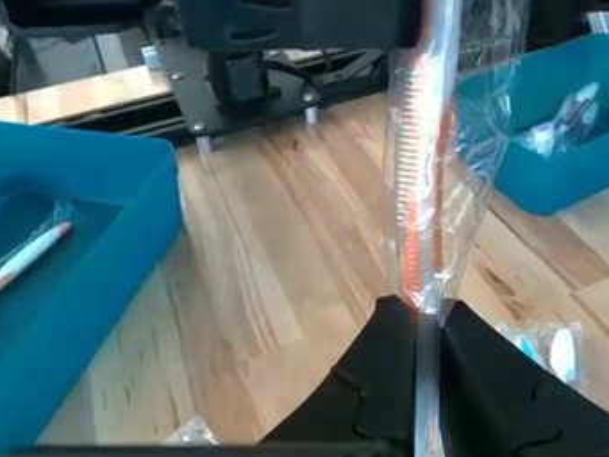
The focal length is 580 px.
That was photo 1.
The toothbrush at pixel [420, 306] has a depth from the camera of 10 cm.
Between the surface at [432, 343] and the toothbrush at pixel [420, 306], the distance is 1 cm.
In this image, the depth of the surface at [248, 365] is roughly 37 cm.
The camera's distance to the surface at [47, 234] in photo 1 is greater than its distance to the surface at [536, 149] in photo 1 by 6 cm.
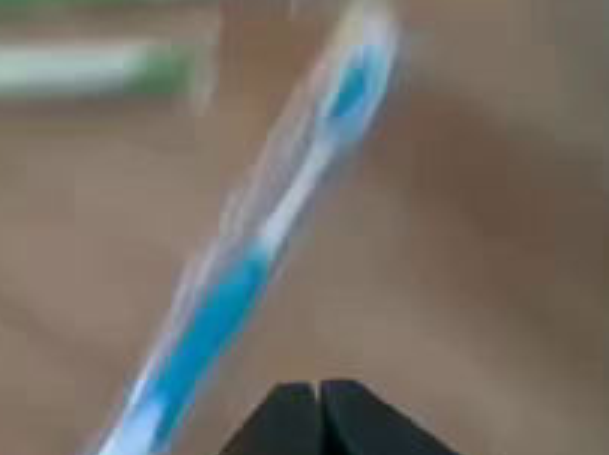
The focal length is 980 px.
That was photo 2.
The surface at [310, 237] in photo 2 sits 26 cm from the camera.
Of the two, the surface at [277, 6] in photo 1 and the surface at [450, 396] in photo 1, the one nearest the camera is the surface at [450, 396] in photo 1.
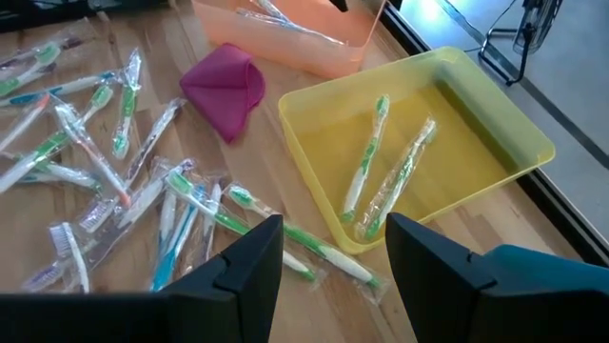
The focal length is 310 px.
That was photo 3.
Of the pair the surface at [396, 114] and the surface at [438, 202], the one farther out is the surface at [396, 114].
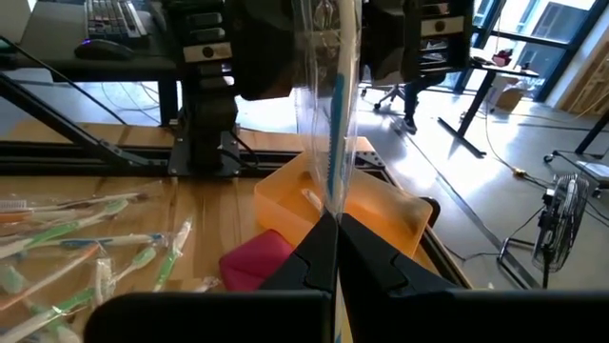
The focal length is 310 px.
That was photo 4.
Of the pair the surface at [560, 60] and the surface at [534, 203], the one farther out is the surface at [560, 60].
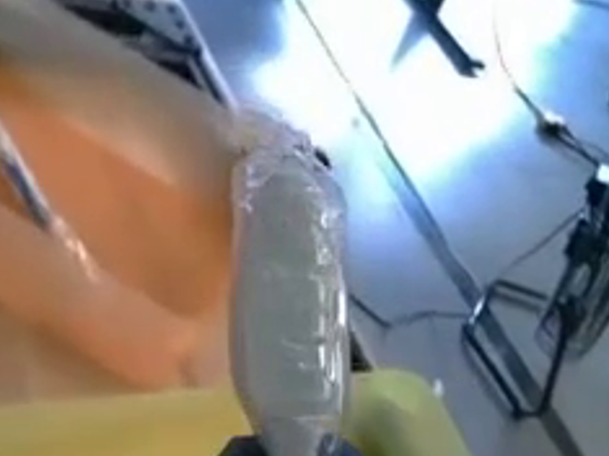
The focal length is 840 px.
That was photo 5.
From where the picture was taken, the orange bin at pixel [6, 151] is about 49 cm away.
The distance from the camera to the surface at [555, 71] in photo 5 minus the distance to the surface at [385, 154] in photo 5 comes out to 113 cm.
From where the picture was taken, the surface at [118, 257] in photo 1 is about 39 cm away.
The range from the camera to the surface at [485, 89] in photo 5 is 330 cm.
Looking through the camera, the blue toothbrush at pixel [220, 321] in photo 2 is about 26 cm away.
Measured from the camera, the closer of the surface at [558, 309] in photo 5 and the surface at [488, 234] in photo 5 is the surface at [558, 309] in photo 5.
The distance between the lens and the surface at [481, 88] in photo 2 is 27 cm.
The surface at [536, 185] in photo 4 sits 265 cm from the camera.
